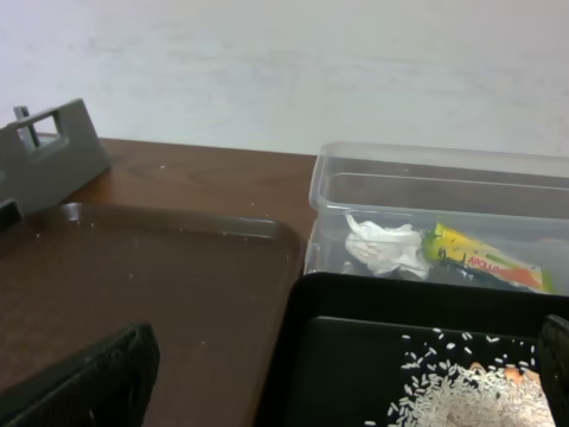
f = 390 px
Along the direction of approach, how far does the black tray at (336,380) lie ahead of the tips? Roughly is fine.

13 cm

In the wrist view, how should the gripper be shifted to sit in line with the black tray at (336,380)? Roughly is fine.

0 cm left / 15 cm down

